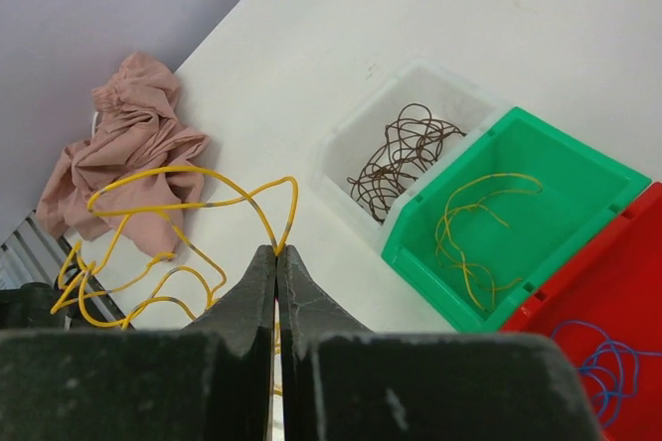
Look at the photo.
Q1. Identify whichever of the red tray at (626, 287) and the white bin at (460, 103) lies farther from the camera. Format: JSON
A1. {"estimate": "white bin"}

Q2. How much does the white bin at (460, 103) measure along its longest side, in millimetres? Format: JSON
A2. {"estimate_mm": 186}

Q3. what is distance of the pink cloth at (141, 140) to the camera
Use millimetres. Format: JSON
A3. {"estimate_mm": 616}

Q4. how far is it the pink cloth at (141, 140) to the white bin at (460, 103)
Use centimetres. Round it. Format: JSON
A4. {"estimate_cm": 42}

